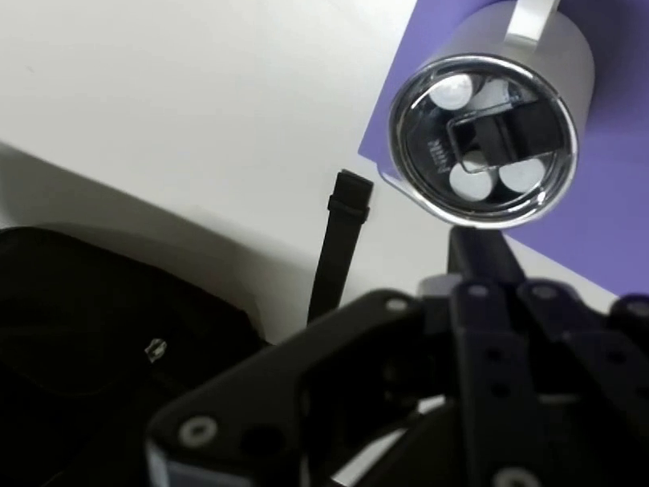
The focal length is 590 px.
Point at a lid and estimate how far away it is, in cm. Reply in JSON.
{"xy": [482, 139], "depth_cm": 26.5}
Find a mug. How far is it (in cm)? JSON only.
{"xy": [492, 103], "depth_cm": 25.5}
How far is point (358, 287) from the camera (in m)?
0.48
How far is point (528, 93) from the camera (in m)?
0.24
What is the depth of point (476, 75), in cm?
25.4
